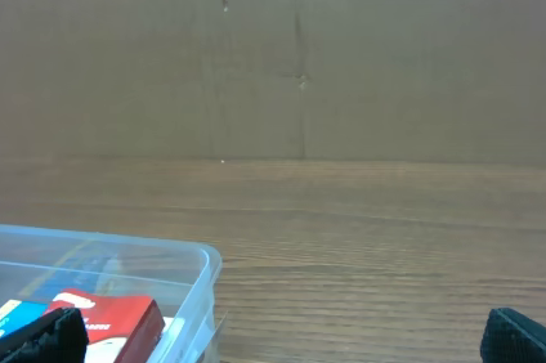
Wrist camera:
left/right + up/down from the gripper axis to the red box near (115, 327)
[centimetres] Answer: left by 9.7, down by 11.2
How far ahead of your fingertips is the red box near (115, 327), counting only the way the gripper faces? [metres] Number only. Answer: 0.115
